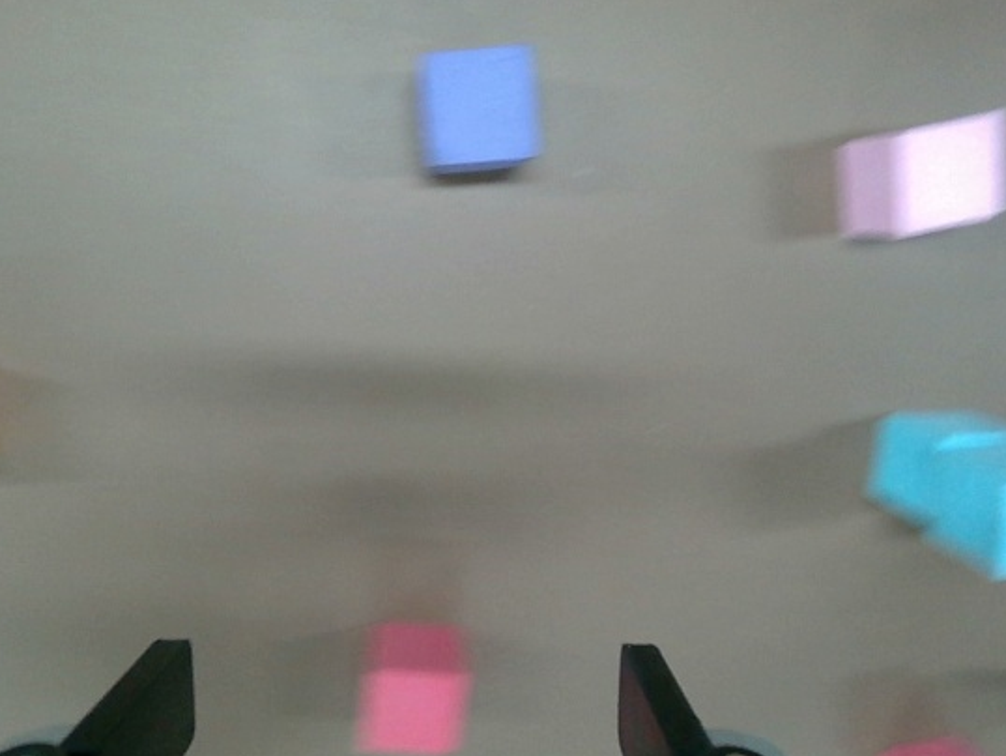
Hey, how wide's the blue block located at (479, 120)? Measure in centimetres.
6.3
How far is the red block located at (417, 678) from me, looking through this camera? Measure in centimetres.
46.2
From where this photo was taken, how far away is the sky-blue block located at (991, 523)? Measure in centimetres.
42.4
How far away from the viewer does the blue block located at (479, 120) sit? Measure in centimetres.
39.3
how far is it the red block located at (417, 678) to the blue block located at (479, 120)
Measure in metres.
0.340
